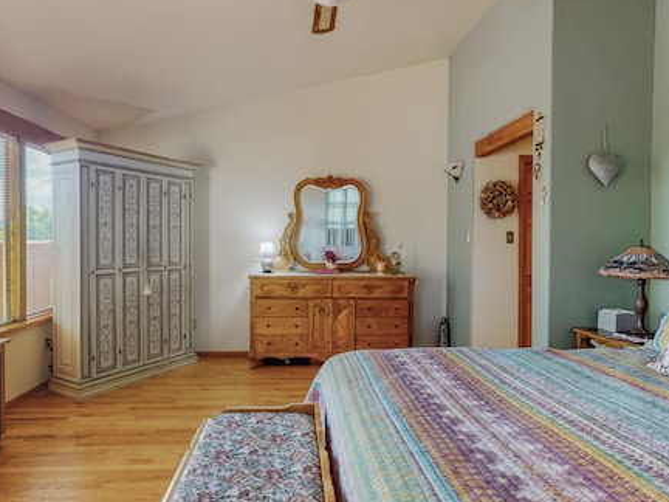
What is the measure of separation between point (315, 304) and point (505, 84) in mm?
2365

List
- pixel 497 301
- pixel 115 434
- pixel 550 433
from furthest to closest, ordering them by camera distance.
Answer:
1. pixel 497 301
2. pixel 115 434
3. pixel 550 433

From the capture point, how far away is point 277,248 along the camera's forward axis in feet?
14.7

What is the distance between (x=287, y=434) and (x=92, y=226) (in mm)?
2531

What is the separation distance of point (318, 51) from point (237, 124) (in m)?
1.24

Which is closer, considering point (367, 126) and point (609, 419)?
point (609, 419)

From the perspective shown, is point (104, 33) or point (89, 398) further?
point (89, 398)

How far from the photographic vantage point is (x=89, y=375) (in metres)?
3.24

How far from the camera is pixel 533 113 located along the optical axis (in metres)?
2.85

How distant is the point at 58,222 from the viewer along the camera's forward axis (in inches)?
129

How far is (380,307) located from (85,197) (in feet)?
8.70

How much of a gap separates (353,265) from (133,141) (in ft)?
8.46

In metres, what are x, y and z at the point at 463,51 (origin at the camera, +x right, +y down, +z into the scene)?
(1.14, -1.78, 4.01)

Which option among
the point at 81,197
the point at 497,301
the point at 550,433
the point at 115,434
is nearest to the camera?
the point at 550,433

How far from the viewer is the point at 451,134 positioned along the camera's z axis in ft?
14.5

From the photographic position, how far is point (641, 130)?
2680 mm

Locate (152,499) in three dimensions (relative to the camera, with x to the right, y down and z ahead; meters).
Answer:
(-0.85, 1.15, 1.99)

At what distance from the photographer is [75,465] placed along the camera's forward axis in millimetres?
2274

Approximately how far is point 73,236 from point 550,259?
129 inches

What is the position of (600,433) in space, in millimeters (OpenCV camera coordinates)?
(670, 462, 1163)

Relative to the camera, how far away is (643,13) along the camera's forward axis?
2.66 meters

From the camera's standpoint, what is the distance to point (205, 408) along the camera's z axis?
120 inches

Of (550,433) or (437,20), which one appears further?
(437,20)
